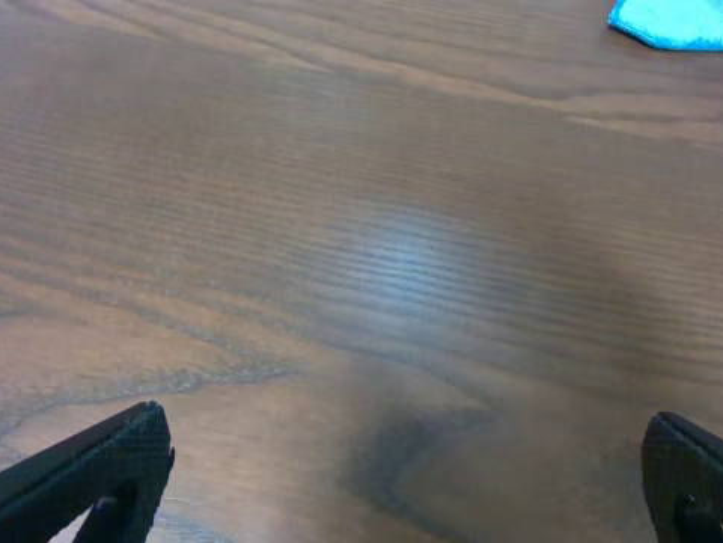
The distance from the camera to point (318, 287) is 216 mm.
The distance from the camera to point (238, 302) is 212 mm.
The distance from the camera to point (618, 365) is 199 mm.
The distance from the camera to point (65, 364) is 198 mm.
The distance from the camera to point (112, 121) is 263 mm.
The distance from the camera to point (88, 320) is 207 mm.
